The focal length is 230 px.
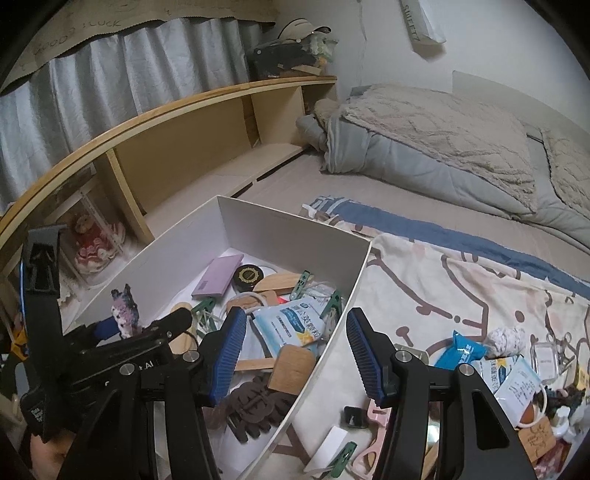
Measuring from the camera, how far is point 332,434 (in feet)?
0.603

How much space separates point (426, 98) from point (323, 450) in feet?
3.072

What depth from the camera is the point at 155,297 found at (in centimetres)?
29.5

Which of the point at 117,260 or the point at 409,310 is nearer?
the point at 409,310

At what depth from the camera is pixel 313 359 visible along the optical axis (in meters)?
0.228

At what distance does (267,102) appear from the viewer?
771 mm

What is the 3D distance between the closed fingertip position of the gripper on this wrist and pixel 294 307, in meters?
0.167

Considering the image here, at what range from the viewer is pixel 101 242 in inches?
14.83

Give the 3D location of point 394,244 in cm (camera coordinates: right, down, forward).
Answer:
(17.1, -1.7, 37.5)

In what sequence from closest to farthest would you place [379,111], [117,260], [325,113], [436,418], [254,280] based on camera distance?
1. [436,418]
2. [254,280]
3. [117,260]
4. [379,111]
5. [325,113]

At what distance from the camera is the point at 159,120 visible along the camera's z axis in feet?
1.121

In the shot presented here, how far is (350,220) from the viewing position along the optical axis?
455mm

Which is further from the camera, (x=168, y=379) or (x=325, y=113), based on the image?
(x=325, y=113)

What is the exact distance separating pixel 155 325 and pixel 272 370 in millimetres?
136

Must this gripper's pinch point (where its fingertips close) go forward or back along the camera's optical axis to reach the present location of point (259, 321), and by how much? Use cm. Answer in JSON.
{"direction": "forward", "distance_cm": 13.0}

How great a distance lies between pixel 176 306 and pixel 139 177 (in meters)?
0.494

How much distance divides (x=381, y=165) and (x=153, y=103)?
0.758 meters

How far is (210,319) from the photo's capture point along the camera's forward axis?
0.982 feet

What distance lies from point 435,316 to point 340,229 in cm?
20.0

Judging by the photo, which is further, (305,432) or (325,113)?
(325,113)

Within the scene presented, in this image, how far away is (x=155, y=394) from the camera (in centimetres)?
5.8

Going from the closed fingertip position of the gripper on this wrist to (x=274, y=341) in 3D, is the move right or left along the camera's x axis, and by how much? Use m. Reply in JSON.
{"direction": "left", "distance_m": 0.026}

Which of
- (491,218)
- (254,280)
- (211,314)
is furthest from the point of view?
(491,218)

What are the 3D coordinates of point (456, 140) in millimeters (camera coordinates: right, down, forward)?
(470, -335, 484)

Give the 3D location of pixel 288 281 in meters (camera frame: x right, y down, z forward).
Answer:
(-0.011, 0.040, 0.340)

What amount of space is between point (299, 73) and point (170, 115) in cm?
64.4

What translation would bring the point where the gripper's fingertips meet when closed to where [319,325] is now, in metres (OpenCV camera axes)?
(0.028, 0.054, 0.149)
